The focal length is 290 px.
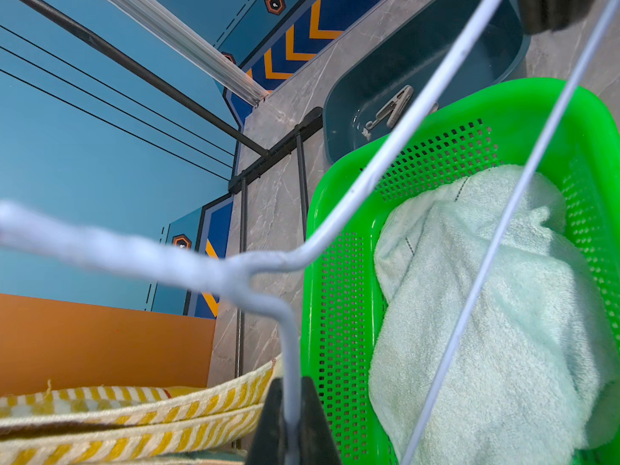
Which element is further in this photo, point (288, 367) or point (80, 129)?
point (80, 129)

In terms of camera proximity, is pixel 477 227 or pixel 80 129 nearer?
pixel 477 227

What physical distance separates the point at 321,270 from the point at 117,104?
548mm

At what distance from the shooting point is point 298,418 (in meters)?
0.073

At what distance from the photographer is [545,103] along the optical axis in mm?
228

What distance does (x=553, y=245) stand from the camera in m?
0.246

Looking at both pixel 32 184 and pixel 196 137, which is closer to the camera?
pixel 32 184

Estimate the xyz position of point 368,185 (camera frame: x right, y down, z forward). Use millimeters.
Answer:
(17, -13, 86)

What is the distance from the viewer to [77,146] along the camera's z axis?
499mm

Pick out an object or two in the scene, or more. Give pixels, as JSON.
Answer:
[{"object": "bare hanger", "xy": [239, 272]}]

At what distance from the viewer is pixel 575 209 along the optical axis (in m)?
0.244

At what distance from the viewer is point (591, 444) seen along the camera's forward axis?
216mm

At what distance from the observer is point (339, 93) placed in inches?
18.22

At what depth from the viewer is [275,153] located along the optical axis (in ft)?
2.019

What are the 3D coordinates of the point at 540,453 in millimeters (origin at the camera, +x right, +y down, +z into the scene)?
(155, 140, 202)

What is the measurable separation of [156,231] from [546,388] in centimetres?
61.3

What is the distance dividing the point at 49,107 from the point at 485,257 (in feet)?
2.257

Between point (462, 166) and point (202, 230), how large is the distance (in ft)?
1.756
